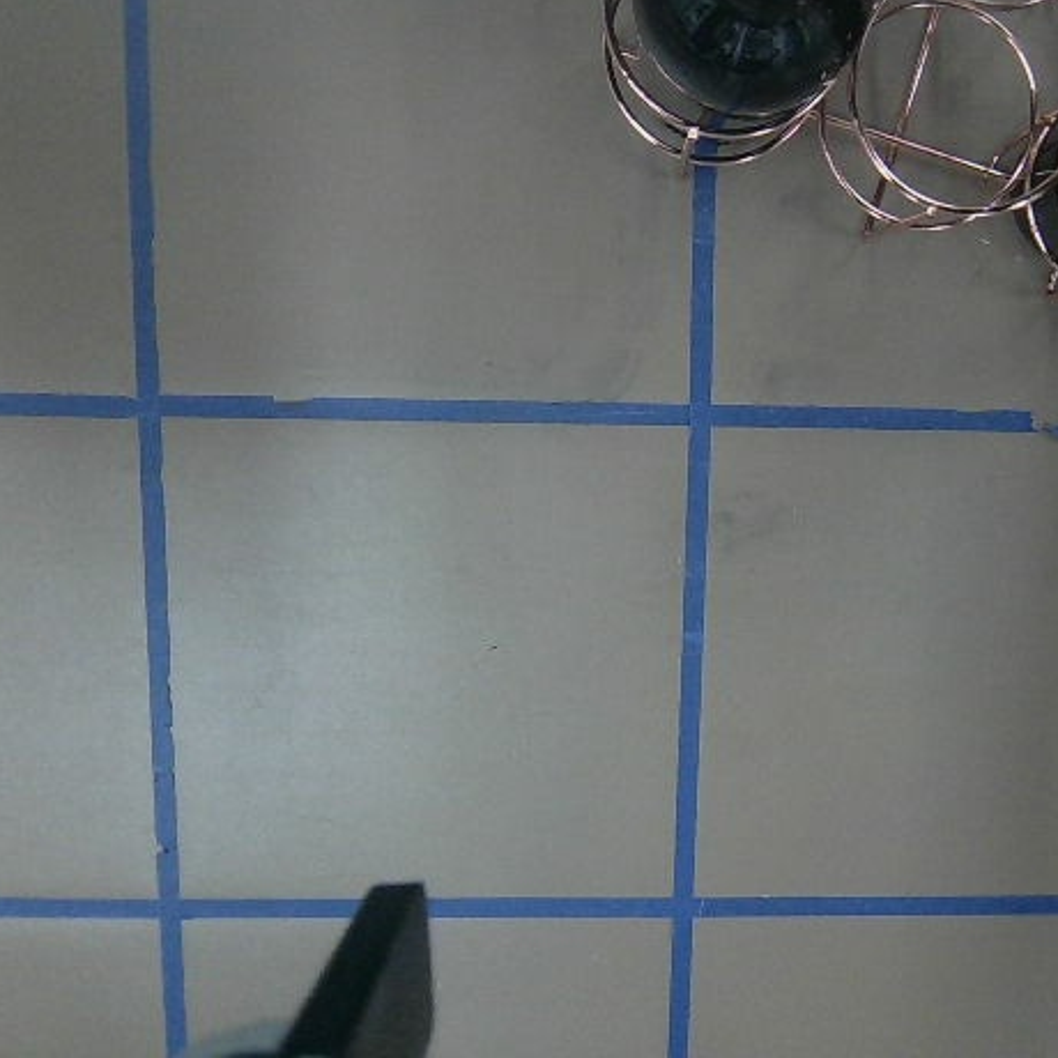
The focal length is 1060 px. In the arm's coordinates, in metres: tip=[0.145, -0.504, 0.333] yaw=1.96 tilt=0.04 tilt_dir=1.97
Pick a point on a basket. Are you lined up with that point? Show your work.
Basket: at (960, 93)
Spot straight below the gripper: (667, 566)
Gap right in the picture ≈ 0.131 m
Gap up in the picture ≈ 0.208 m
Picture right, in the arm's axes = (cos(yaw), sin(yaw)) = (cos(1.96), sin(1.96)) = (-0.379, 0.925)
Picture up, in the arm's axes = (-sin(yaw), cos(yaw)) = (-0.925, -0.379)
Move = gap right × picture right + gap up × picture up = 0.131 × (-0.379, 0.925) + 0.208 × (-0.925, -0.379) = (-0.242, 0.042) m
New position = tip + move = (0.145, -0.504) + (-0.242, 0.042) = (-0.097, -0.462) m
Distance to move = √((-0.242)² + 0.042²) = 0.246 m
Lined up (within 0.02 m)? 0.246 ≥ 0.02, so no
